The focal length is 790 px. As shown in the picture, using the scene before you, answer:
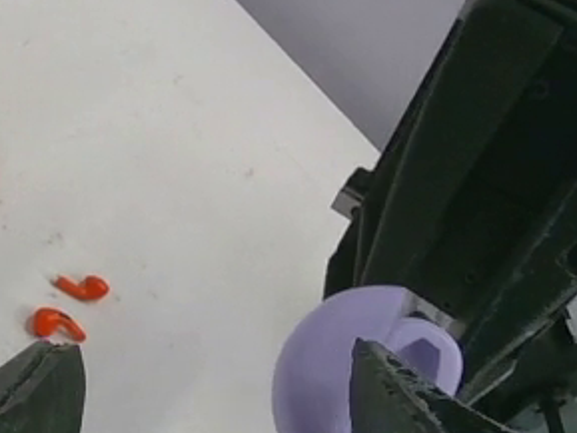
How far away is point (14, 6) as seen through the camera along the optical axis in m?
0.538

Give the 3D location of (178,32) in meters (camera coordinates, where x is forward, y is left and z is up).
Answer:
(0.669, 0.094, 0.156)

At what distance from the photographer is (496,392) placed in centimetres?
52.3

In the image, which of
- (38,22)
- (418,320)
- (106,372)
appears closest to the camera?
(418,320)

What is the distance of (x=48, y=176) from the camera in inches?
18.67

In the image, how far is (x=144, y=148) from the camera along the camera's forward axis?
1.813 feet

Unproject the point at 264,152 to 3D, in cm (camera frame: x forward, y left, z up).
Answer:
(65.9, 2.1, 5.3)

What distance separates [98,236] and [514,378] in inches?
10.99

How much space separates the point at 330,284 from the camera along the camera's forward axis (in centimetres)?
25.8

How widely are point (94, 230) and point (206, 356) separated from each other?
105 mm

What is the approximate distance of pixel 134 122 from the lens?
0.561m

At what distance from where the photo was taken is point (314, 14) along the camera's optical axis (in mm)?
801

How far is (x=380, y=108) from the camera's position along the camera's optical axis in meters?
0.829

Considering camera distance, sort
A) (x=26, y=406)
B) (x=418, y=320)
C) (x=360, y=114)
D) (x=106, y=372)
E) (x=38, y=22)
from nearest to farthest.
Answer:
(x=26, y=406) < (x=418, y=320) < (x=106, y=372) < (x=38, y=22) < (x=360, y=114)

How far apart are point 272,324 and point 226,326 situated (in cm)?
4.5

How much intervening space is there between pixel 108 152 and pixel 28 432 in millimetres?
431

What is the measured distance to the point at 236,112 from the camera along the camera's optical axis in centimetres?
66.4

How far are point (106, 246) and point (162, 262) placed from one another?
0.138 feet

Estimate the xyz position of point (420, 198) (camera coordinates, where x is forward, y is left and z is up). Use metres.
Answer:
(0.208, -0.034, 0.004)

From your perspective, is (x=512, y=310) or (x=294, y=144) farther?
(x=294, y=144)

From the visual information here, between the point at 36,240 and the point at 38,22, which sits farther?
the point at 38,22

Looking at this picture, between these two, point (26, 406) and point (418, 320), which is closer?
point (26, 406)

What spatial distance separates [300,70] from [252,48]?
6.4 cm
